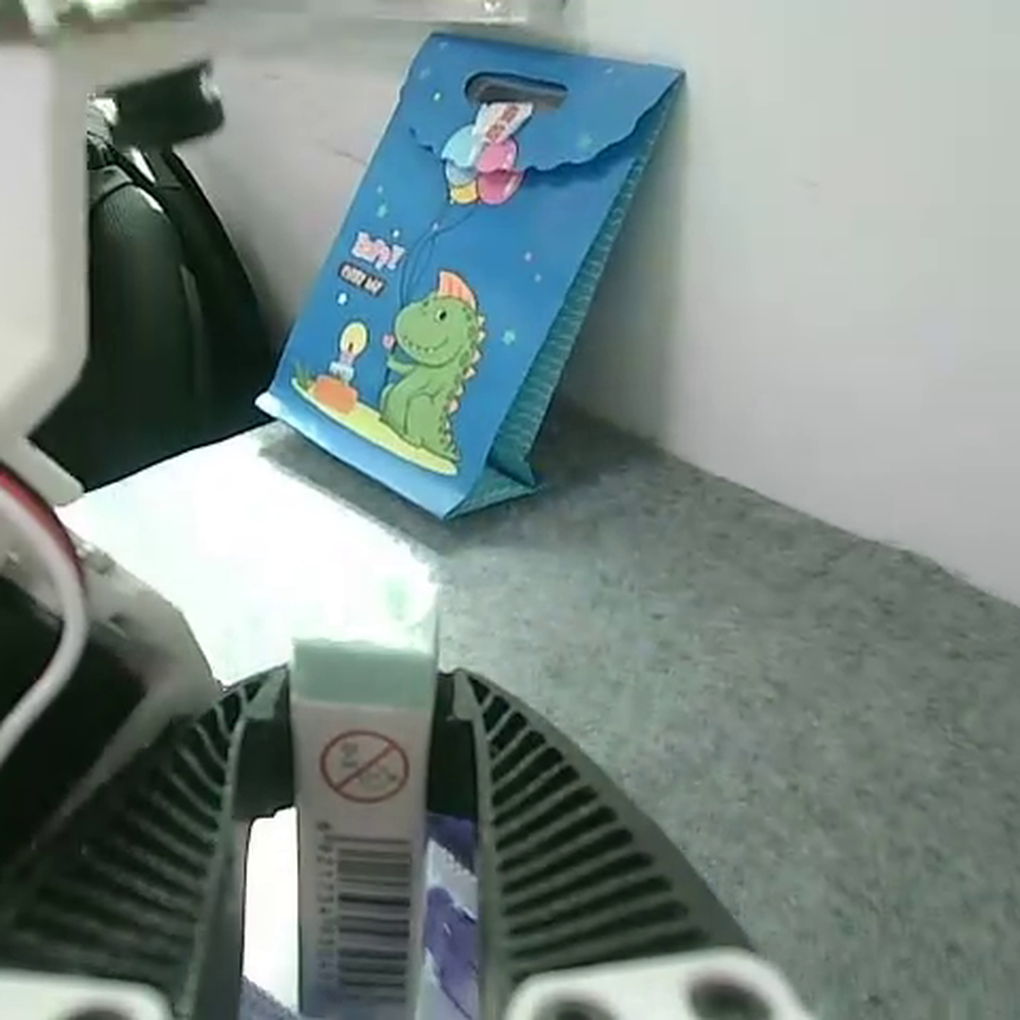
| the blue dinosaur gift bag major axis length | 10 inches |
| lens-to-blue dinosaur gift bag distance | 20 inches |
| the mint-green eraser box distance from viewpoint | 5 inches |
